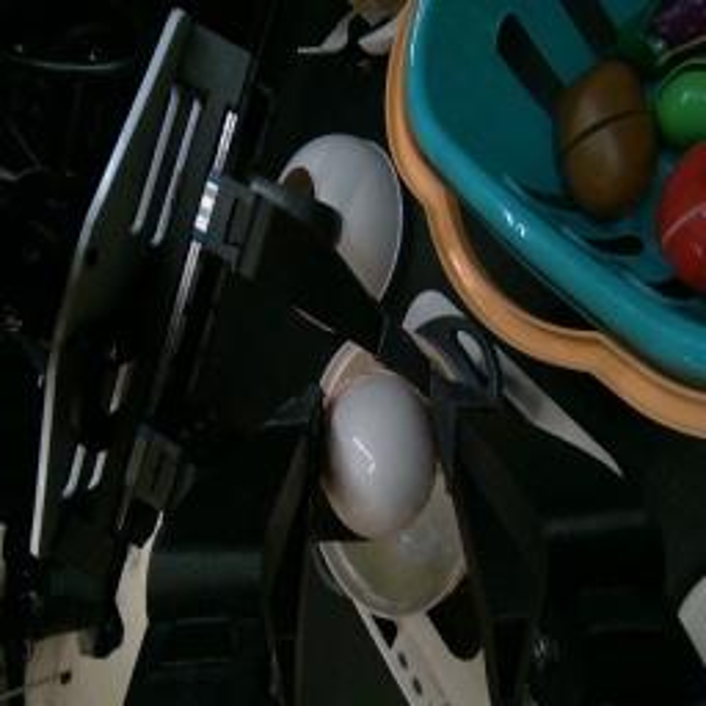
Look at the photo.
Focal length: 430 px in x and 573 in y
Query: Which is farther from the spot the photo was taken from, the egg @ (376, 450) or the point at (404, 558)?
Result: Of the pair the egg @ (376, 450) and the point at (404, 558), the one farther out is the point at (404, 558).
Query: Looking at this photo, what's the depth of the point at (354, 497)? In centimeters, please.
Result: From the lens, the point at (354, 497) is about 12.6 centimeters away.
